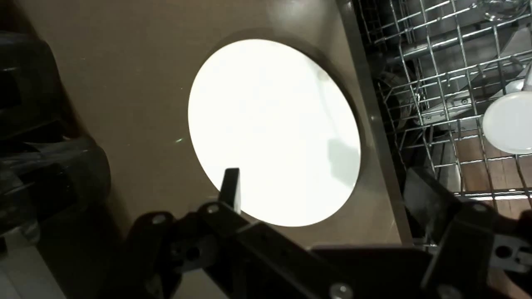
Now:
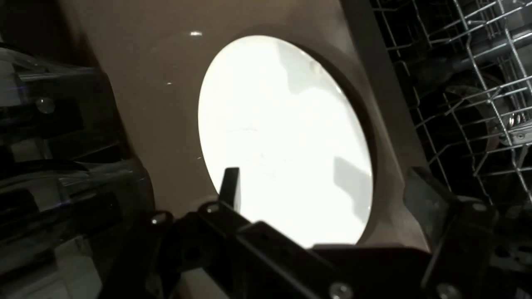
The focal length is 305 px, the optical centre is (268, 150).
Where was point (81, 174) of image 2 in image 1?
[31, 155]
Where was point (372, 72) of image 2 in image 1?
[364, 80]
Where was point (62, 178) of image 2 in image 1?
[7, 160]
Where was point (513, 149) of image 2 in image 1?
[423, 128]
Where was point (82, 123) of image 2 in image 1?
[18, 98]
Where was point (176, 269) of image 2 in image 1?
on the gripper
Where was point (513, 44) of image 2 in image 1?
[431, 48]
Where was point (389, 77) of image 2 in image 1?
[371, 83]
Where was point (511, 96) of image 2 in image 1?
[422, 88]
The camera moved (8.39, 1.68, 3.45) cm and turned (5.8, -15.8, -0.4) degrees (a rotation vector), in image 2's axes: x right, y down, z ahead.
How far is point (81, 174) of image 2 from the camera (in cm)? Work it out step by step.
Same point in image 1: (31, 155)
Lens distortion: small
Without the rotation = (31, 155) rotated by (-5.8, 15.8, 0.4) degrees = (143, 182)
Parallax in x = 143 − 81 = 62 px
Pixels from centre = 143 − 268 = -125 px
Depth = (focal length × move right − pixels from centre × move ahead) ÷ parallax = (305 × 8.39 − (-125) × 3.45) ÷ 62 = (2558.95 − (-431.25)) ÷ 62 = 2990.2 ÷ 62 = 48.2 cm
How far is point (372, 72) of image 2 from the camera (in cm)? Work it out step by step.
Same point in image 1: (364, 80)
Lens distortion: small
Without the rotation = (364, 80) rotated by (-5.8, 15.8, 0.4) degrees = (466, 106)
Parallax in x = 466 − 372 = 94 px
Pixels from centre = 466 − 268 = 198 px
Depth = (focal length × move right − pixels from centre × move ahead) ÷ parallax = (305 × 8.39 − 198 × 3.45) ÷ 94 = (2558.95 − 683.1) ÷ 94 = 1875.85 ÷ 94 = 20.0 cm
